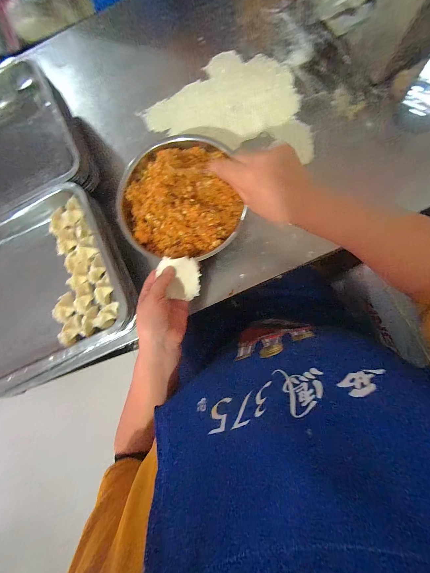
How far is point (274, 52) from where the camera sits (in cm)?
52.1

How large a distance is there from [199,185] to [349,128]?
348mm

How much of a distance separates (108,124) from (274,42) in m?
0.424

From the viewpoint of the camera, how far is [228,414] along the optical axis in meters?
0.238

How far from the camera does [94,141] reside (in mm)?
518

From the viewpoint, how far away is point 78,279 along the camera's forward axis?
1.279ft

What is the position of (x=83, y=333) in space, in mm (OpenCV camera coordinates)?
(-212, 75, 372)

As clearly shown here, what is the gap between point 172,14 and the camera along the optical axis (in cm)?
55.0

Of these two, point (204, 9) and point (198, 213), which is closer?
point (198, 213)

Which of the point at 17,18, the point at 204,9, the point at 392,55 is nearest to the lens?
the point at 392,55

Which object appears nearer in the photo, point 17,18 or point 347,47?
point 347,47

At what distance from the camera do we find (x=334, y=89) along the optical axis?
492 mm

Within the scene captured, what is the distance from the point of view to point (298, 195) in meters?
0.290

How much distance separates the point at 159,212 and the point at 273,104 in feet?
1.123

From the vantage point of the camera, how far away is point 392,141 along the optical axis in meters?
0.475

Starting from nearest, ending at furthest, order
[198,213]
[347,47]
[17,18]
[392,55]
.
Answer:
1. [198,213]
2. [392,55]
3. [347,47]
4. [17,18]

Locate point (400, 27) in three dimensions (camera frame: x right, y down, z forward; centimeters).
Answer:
(30.3, -42.5, 38.2)

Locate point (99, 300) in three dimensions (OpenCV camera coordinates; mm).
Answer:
(-192, 23, 385)

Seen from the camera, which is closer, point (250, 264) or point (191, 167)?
point (191, 167)

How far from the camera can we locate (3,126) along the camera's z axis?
21.46 inches

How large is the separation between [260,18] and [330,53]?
189 mm

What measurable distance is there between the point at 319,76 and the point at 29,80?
23.86 inches

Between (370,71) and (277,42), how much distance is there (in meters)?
0.219
